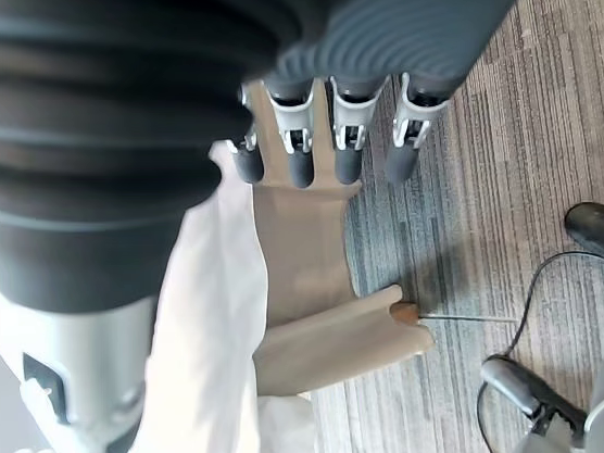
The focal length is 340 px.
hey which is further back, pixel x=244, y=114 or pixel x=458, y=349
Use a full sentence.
Between pixel x=244, y=114 and pixel x=458, y=349, the greater distance from the camera belongs to pixel x=458, y=349.
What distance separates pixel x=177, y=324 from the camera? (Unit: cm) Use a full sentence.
The distance between the camera and pixel x=177, y=324 comes out to 30.7 cm.
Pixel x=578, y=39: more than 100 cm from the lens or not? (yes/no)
no
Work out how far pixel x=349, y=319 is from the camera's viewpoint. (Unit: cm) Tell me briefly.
The distance between the lens and pixel x=349, y=319 is 50.2 cm.
